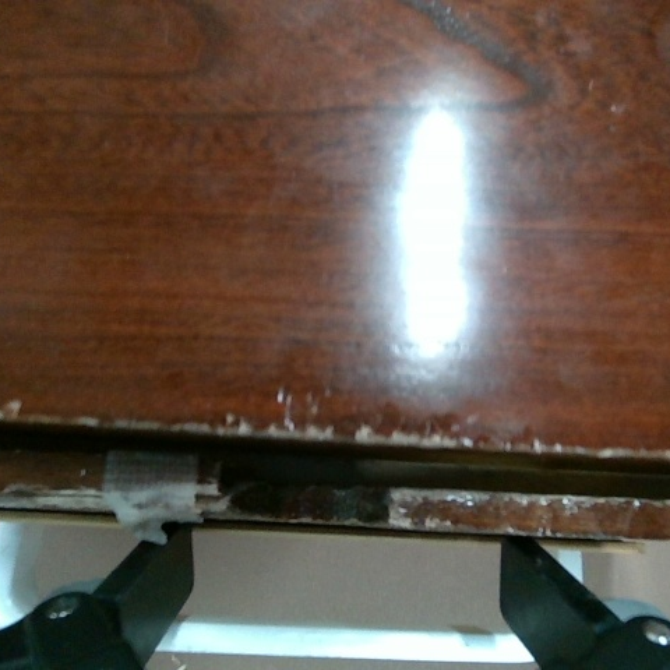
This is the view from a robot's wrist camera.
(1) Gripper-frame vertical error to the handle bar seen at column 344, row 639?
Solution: You'd move 49 mm down.
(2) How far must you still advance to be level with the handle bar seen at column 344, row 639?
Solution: Around 27 mm forward.
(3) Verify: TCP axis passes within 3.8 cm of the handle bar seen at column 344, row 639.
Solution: Nope.
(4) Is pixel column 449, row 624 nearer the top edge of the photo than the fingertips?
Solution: Nope.
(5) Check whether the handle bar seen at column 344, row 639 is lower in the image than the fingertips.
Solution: Yep.
